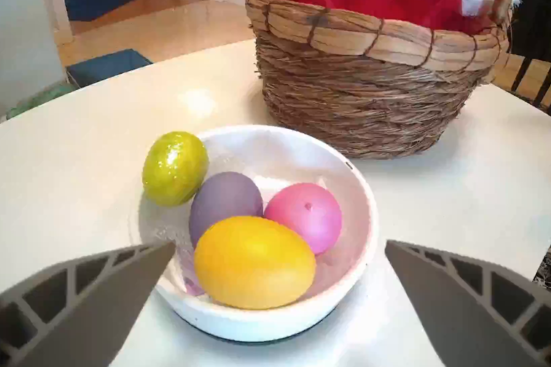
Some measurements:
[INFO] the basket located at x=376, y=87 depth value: 0.238 meters
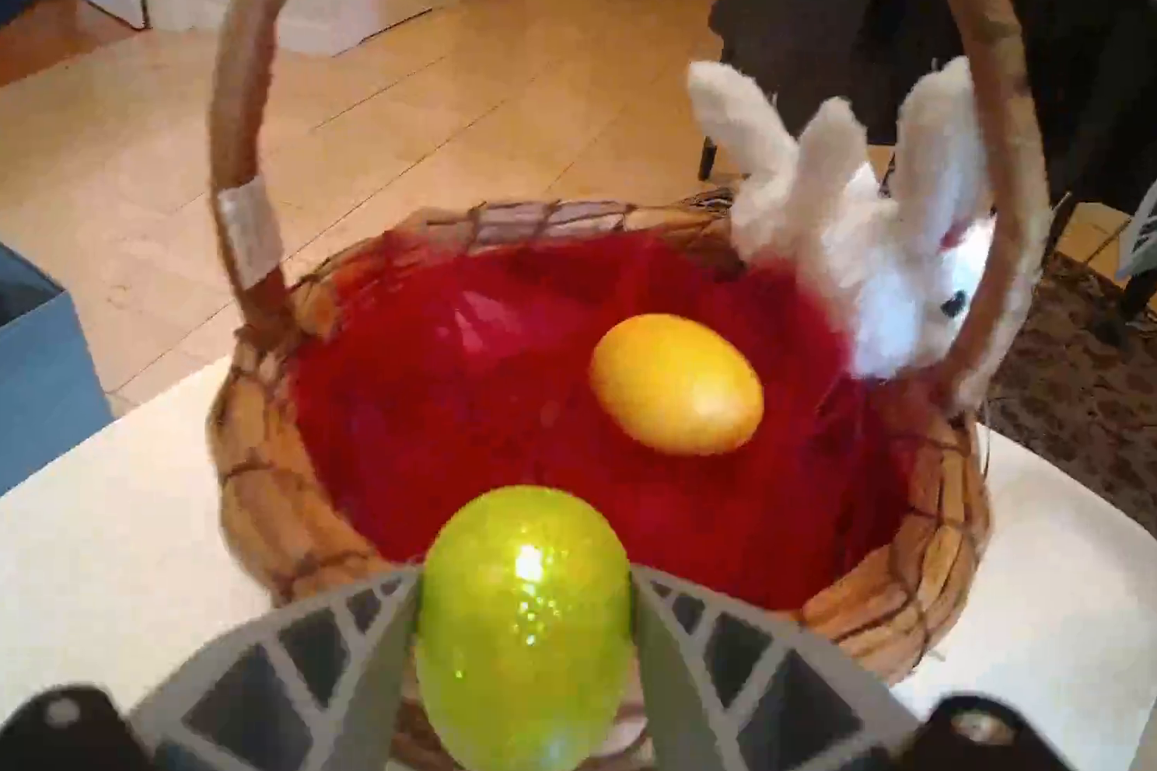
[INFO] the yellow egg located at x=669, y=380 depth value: 0.216 meters
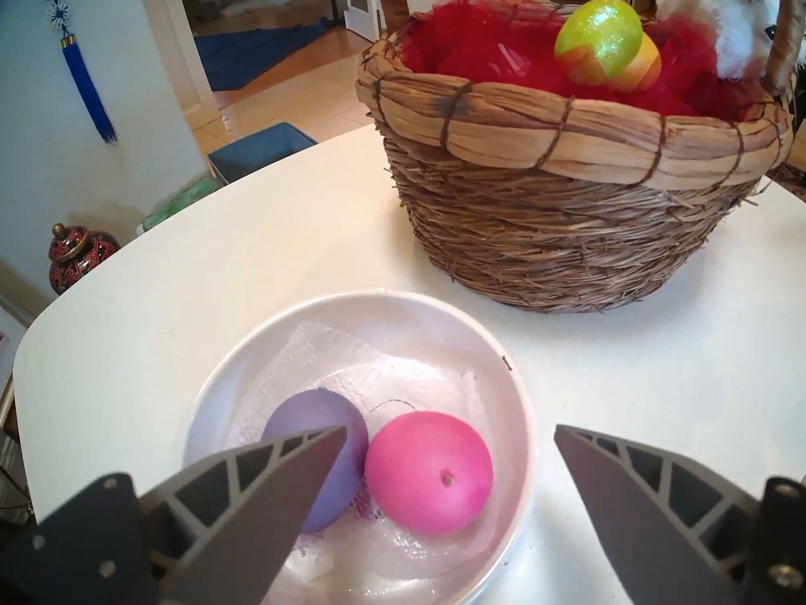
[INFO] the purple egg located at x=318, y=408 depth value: 0.137 meters
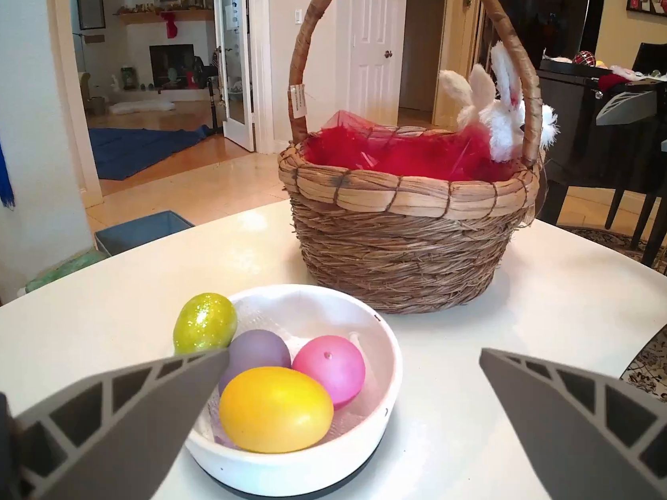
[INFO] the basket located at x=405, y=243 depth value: 0.293 meters
